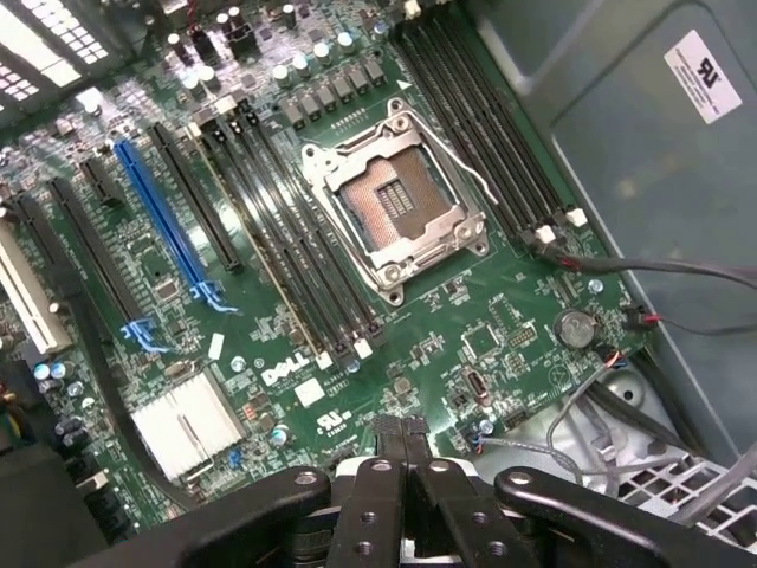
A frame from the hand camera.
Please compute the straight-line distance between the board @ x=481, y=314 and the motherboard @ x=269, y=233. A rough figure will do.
around 5 inches
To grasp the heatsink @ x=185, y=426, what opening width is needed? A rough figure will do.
around 2 inches
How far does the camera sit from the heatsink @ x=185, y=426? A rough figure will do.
around 10 inches
